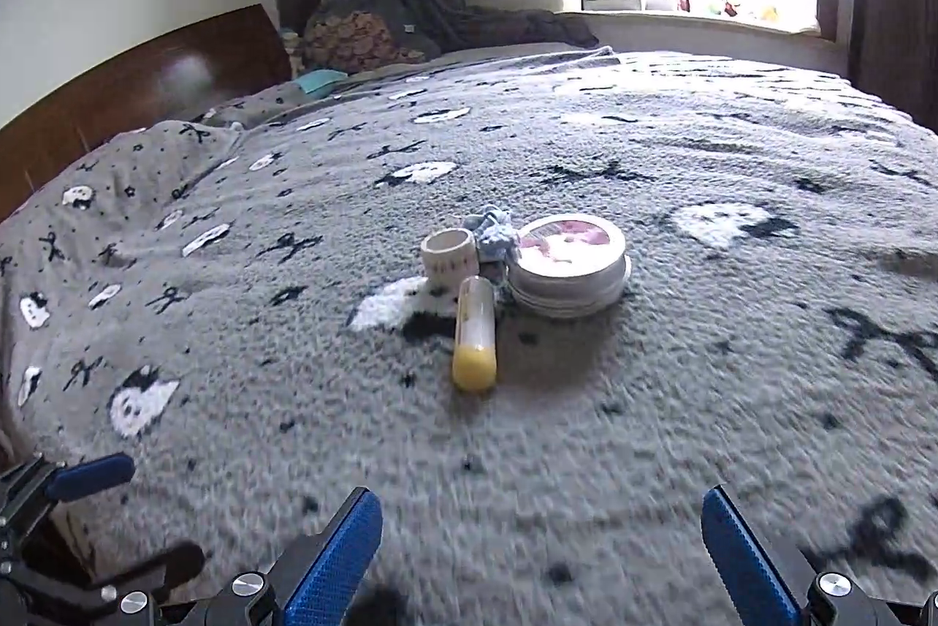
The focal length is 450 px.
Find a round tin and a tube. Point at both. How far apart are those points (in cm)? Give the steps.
Round tin: pixel (570, 265), depth ≈ 22.4 cm
Tube: pixel (475, 336), depth ≈ 21.2 cm
Difference across the image ≈ 6.0 cm
Depth difference = 22.4 - 21.2 = 1.2 cm
Distance = √(difference across the image² + depth difference²) = √(6.0² + 1.2²) = 6.1 cm
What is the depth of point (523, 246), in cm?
23.9
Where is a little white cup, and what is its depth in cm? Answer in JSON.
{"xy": [449, 257], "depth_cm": 25.2}
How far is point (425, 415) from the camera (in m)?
0.200
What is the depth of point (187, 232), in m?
0.494
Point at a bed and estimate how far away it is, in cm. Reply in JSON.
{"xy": [685, 406], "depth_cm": 18.4}
